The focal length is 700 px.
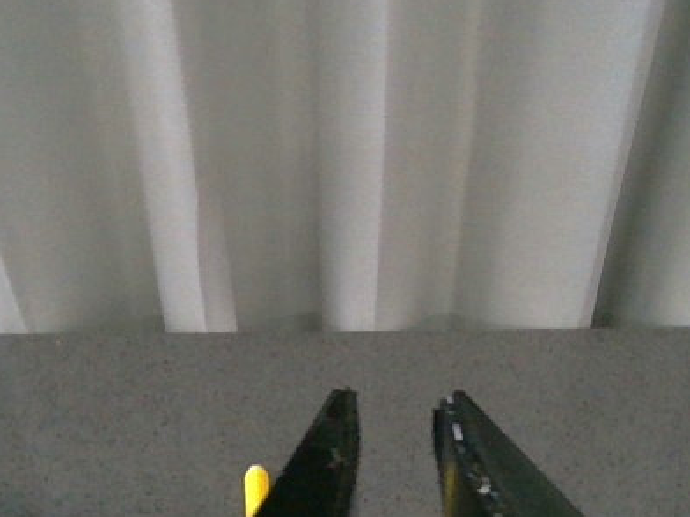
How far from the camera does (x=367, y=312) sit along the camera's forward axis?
0.610 m

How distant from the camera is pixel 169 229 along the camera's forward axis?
0.555m

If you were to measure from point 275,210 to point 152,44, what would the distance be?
0.566 feet

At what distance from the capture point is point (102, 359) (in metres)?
0.574

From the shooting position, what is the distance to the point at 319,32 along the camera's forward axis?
50.1 centimetres

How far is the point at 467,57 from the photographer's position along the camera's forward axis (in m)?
0.522

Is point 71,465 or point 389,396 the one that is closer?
point 71,465

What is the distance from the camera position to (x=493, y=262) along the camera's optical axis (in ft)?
2.004

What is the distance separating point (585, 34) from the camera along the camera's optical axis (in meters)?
0.492

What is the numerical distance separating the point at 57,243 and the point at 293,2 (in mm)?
277

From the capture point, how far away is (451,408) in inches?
3.62

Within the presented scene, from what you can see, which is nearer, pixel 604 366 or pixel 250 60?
pixel 250 60

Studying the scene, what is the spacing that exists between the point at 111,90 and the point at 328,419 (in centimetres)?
49.4

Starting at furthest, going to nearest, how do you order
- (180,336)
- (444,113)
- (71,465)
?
(180,336)
(444,113)
(71,465)

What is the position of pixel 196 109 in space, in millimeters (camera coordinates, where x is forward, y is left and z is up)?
(493, 106, 106)

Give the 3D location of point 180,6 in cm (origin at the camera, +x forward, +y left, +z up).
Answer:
(45.3, 10.8, 16.5)

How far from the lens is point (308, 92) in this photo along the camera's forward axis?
531 mm

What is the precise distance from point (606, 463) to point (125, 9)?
44.9 centimetres

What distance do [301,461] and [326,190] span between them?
0.489 m

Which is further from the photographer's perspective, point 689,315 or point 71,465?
point 689,315

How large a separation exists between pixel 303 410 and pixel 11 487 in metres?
0.207

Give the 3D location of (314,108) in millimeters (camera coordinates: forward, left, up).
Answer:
(536, 24, 115)

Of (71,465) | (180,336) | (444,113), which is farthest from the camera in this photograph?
(180,336)
